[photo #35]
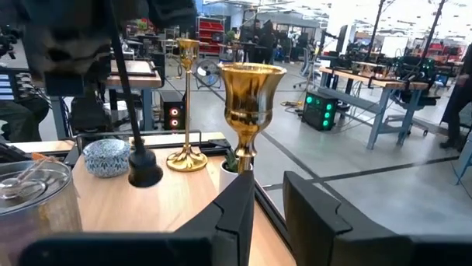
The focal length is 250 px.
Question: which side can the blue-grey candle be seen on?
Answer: left

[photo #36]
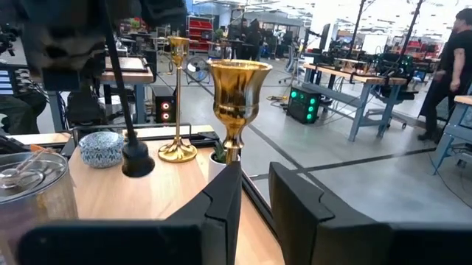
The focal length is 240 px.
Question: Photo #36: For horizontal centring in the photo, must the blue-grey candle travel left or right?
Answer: right

